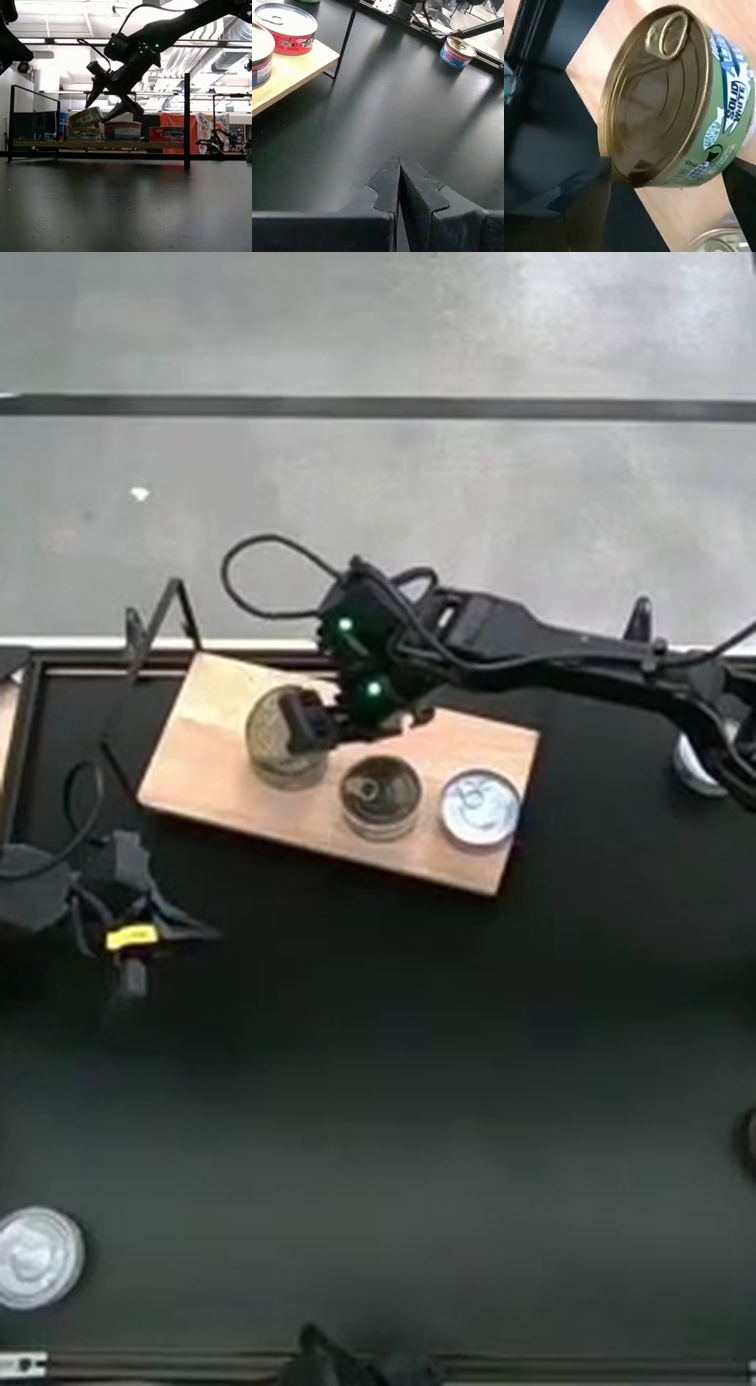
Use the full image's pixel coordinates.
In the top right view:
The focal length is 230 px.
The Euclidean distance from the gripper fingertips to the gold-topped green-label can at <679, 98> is 3.9 cm.
